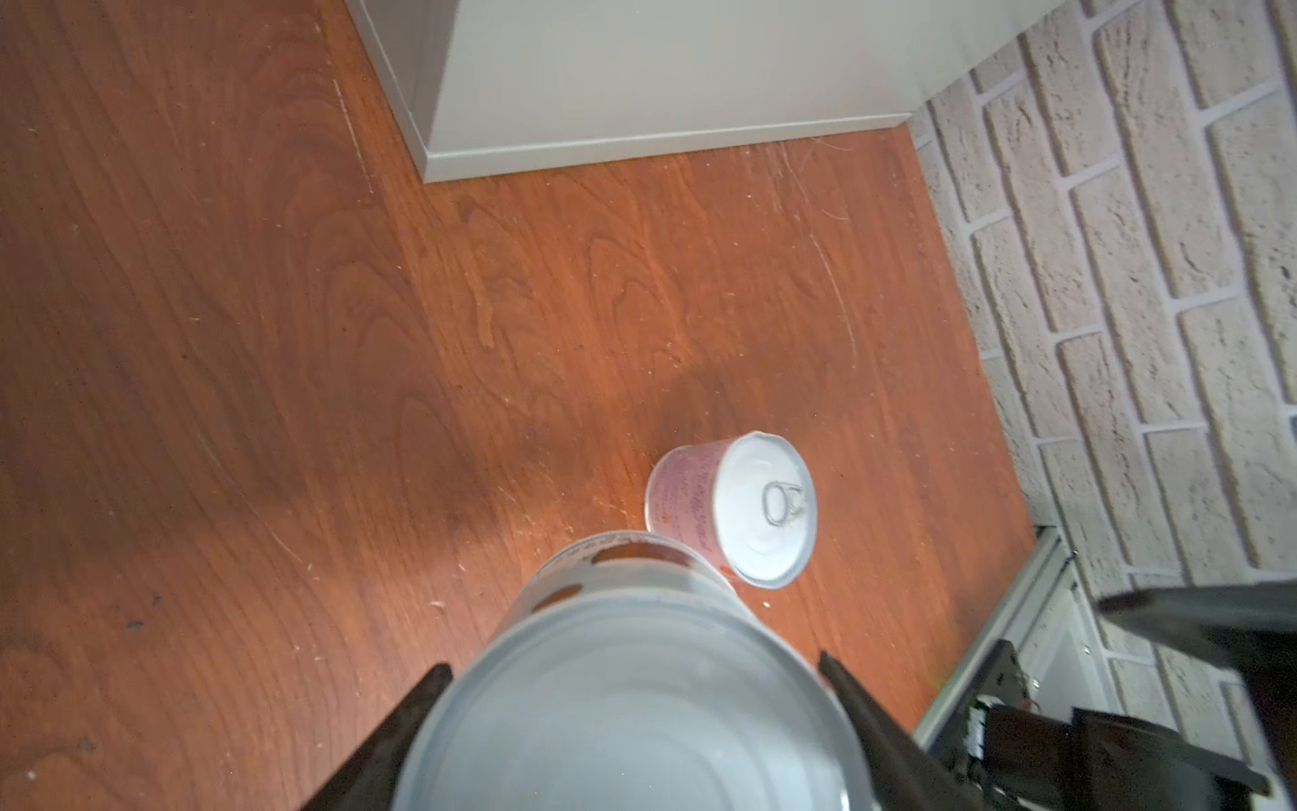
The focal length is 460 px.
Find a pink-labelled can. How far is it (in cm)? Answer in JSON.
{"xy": [731, 491], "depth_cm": 22.6}
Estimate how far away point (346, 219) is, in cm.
20.9
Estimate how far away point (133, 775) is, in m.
0.151
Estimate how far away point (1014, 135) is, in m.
0.504
